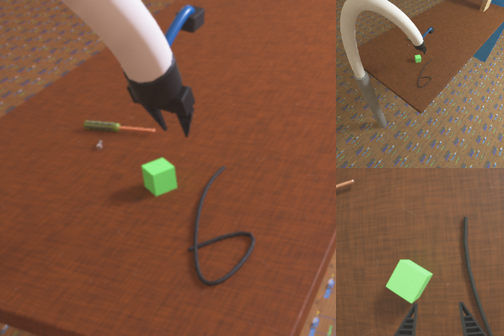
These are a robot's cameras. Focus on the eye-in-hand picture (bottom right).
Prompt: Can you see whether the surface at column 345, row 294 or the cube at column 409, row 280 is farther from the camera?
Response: The surface at column 345, row 294

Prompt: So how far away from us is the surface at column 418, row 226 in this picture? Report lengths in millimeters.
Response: 274 mm

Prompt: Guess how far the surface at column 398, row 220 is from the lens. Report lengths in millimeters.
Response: 282 mm

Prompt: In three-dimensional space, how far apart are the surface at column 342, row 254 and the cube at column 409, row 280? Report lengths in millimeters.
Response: 140 mm

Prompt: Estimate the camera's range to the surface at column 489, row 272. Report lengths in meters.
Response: 0.248 m

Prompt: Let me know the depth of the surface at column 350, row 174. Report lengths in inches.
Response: 12.1 in

